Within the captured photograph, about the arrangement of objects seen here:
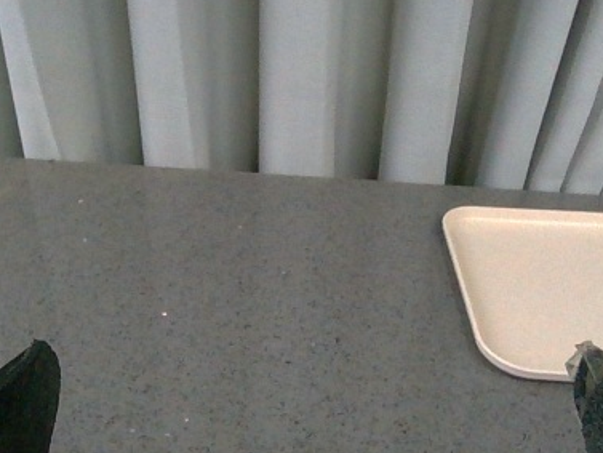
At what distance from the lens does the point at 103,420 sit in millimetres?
384

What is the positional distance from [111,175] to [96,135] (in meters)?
0.060

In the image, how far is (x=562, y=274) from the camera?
1.794 feet

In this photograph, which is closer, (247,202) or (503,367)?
(503,367)

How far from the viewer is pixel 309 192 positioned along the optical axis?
66.1 centimetres

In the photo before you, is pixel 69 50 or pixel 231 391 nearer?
pixel 231 391

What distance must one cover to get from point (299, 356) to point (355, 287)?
0.317ft

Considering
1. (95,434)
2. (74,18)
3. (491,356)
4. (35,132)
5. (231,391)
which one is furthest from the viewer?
(35,132)

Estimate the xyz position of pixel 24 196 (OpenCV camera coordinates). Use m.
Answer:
(-0.282, -0.031, 0.630)

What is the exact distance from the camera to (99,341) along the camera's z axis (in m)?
0.446

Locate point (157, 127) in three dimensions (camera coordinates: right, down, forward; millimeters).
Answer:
(-152, -105, 666)

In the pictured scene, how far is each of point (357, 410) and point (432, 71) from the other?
1.141 feet

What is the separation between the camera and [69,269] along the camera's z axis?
1.709 ft

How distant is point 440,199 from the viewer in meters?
0.657

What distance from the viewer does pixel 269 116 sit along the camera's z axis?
65.6 cm

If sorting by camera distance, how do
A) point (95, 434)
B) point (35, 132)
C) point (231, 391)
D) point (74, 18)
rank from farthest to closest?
point (35, 132), point (74, 18), point (231, 391), point (95, 434)

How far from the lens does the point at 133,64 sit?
2.127ft

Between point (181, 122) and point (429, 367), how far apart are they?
363 millimetres

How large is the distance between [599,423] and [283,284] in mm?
426

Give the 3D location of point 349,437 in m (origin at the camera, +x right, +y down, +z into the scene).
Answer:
(0.028, 0.127, 0.386)

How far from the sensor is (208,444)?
0.375 m

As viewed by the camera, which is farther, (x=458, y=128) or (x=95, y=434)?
(x=458, y=128)

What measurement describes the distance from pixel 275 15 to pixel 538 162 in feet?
1.001
